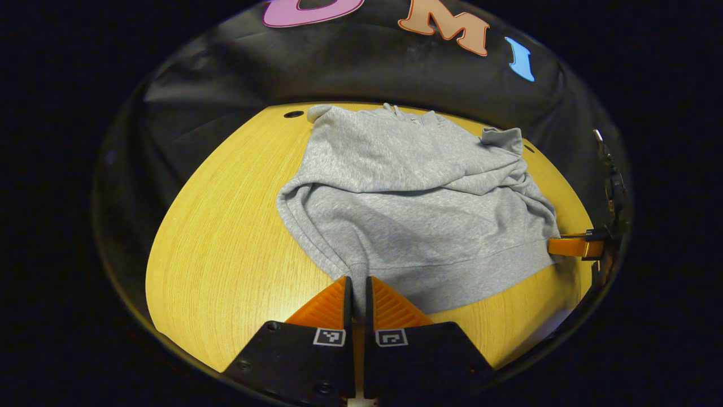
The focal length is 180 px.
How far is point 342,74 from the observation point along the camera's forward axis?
0.387 m

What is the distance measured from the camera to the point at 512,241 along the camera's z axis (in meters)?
0.164

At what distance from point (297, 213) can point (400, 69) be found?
52.6 cm

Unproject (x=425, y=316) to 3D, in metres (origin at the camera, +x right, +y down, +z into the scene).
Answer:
(0.038, 0.075, 0.081)

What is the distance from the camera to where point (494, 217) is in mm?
195

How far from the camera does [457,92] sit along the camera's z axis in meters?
0.420

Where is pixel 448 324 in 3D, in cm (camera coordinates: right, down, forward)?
(4.4, 6.8, 6.3)

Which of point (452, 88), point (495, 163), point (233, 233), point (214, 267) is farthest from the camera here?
point (452, 88)

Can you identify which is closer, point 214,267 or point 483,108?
point 214,267

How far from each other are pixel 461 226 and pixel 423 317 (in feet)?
0.431

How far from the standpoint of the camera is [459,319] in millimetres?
121

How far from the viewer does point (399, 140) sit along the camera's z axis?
236 mm

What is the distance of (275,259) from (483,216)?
251mm

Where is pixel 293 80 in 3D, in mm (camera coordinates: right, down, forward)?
(-200, -418, 390)

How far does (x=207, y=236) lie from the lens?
6.27 inches

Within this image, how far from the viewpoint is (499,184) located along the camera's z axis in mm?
222

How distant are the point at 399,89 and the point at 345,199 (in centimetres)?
49.0

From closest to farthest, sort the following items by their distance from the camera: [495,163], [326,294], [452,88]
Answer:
[326,294] < [495,163] < [452,88]

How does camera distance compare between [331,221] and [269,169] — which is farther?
[269,169]

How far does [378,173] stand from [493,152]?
24.0 centimetres

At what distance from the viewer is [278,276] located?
14.5cm

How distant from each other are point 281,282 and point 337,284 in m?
0.061

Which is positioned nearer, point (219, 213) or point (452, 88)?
point (219, 213)
